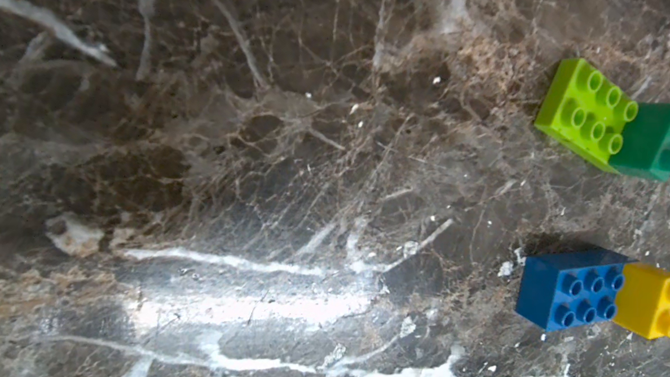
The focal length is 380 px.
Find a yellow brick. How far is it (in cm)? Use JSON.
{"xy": [648, 299], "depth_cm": 19.4}
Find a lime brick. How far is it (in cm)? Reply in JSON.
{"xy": [585, 112], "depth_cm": 17.9}
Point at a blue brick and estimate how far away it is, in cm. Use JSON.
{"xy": [569, 290], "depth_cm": 18.7}
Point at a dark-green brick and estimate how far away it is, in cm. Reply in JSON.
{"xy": [653, 141], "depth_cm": 17.9}
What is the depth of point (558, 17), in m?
0.175
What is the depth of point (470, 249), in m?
0.190
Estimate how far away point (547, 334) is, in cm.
22.8
